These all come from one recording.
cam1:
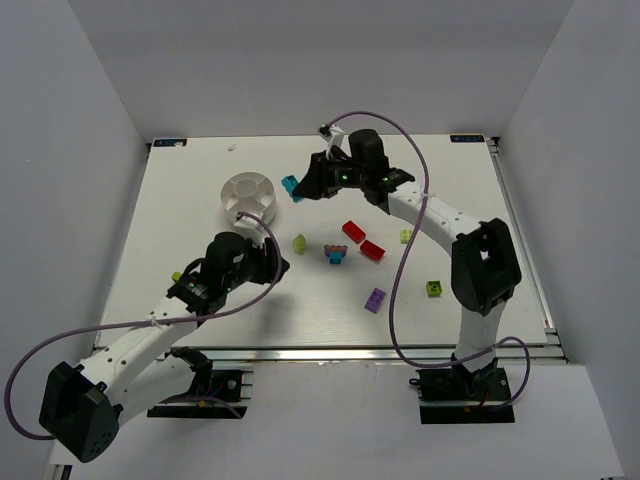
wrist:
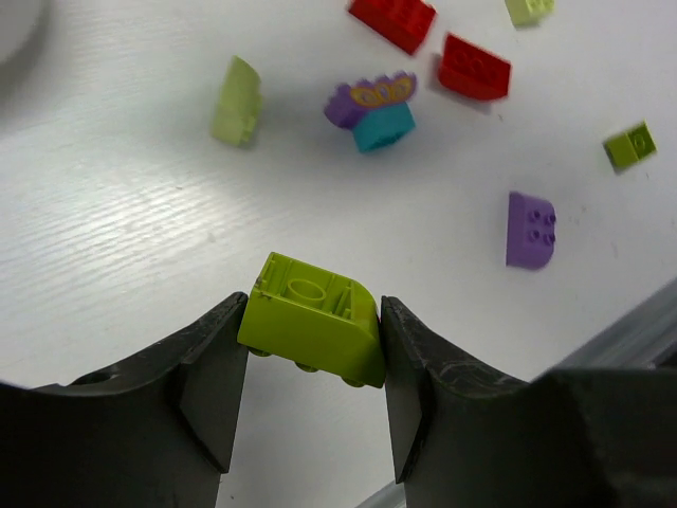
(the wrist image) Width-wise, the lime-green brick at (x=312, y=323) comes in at 4.0 cm.
